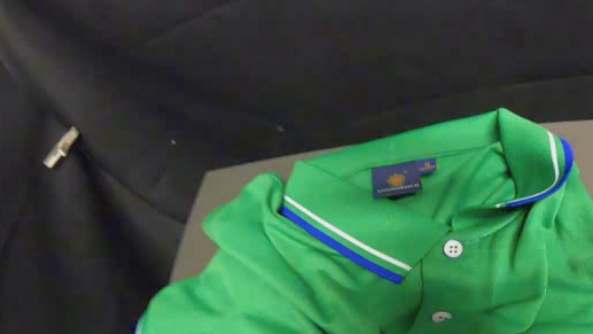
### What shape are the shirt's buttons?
Round

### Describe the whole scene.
A green polo shirt with a striped collar, pale buttons and a dark blue neck label is spread on a flat grey surface. Black fabric fills the background, with a small silvery clip-like object on the left.

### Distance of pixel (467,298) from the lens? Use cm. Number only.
15.1

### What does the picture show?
A green polo shirt with blue and white stripes on its collar lies on a grey surface in front of dark fabric.

